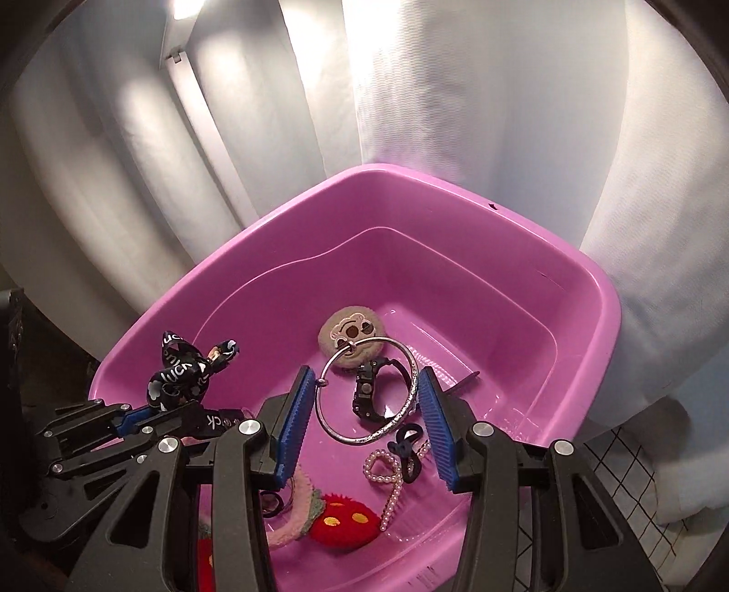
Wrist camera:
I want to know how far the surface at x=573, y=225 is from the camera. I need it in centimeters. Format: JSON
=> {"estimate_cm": 17.6}
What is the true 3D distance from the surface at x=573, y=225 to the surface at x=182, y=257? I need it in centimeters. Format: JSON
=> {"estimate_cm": 55.4}
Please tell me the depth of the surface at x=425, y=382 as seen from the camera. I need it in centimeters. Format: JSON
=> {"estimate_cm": 11.1}
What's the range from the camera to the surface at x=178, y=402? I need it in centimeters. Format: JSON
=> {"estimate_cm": 12.5}
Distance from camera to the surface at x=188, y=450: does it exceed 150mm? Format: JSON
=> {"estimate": false}
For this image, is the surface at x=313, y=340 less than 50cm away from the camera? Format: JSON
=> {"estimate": true}
